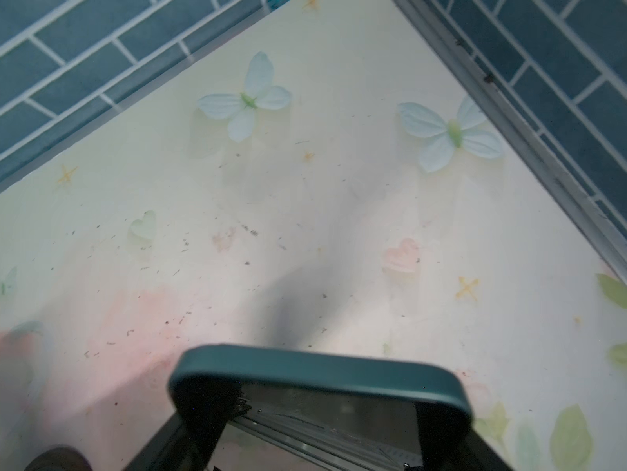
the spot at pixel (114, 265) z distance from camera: 0.307 m
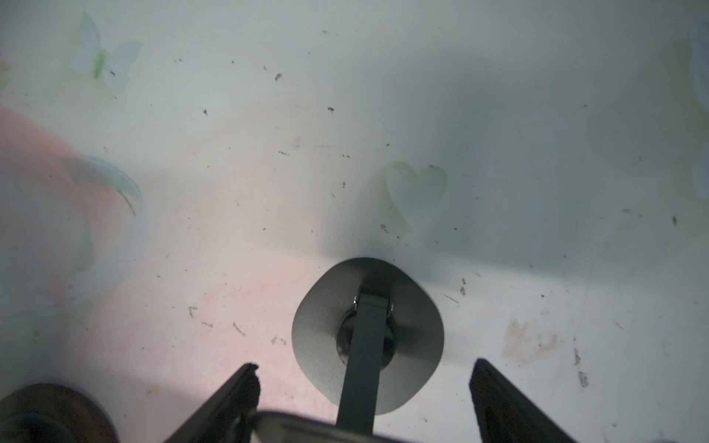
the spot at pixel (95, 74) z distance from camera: 0.146 m
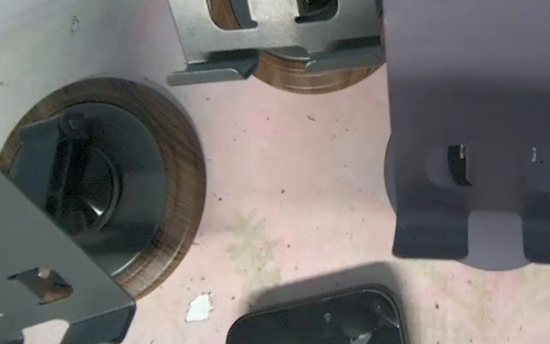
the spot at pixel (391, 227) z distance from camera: 0.193 m
